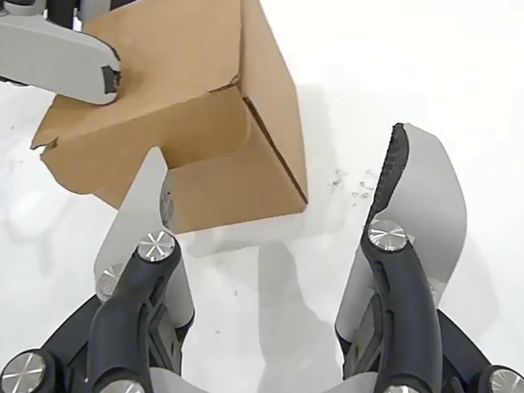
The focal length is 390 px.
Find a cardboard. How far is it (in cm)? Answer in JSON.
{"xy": [206, 90], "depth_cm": 11.8}
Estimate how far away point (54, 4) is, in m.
0.198
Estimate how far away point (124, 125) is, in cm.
12.8
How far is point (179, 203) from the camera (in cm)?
17.4
